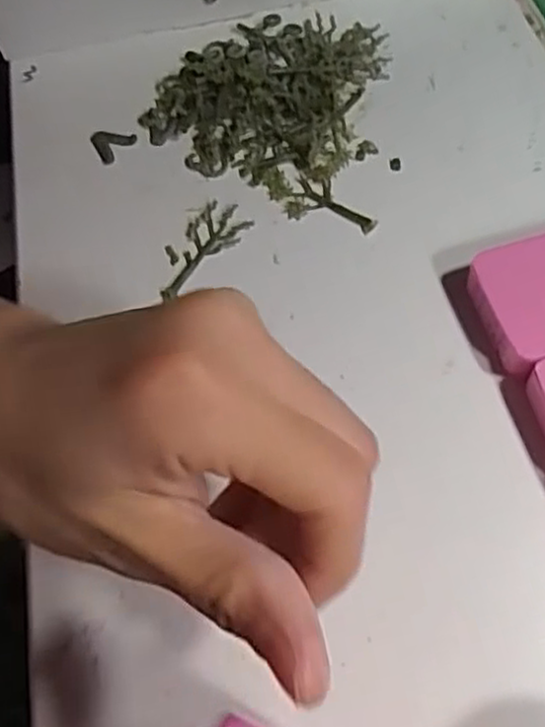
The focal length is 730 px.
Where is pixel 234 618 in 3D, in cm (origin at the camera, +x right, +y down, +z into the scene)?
(-0.7, 4.7, 14.3)

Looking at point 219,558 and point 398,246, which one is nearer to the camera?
point 219,558

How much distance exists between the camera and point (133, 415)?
0.14 metres

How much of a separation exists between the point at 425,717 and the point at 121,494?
0.12 metres

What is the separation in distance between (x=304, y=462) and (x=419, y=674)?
0.360 ft

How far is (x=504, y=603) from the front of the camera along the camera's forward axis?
0.23m

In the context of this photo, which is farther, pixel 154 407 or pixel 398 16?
pixel 398 16

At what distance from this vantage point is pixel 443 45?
1.083 ft

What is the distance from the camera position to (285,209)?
29.7 cm

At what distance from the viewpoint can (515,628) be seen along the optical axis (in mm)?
226

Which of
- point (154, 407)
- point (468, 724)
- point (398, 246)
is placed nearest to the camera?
point (154, 407)

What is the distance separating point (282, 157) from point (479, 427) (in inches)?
5.55

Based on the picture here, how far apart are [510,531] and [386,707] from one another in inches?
2.54

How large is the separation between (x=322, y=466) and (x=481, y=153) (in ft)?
0.68

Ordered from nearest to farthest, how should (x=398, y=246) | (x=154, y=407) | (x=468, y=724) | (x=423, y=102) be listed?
(x=154, y=407), (x=468, y=724), (x=398, y=246), (x=423, y=102)

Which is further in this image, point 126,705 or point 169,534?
point 126,705

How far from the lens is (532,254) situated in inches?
10.18

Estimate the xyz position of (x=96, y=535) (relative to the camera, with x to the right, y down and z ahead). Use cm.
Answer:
(-3.7, 3.5, 16.1)

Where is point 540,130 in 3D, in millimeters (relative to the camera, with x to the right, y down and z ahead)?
(119, -103, 306)

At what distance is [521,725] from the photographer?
216 mm

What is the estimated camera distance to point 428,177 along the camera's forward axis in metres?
0.30

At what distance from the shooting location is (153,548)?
0.15 meters

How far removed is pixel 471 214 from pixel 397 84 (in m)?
0.08
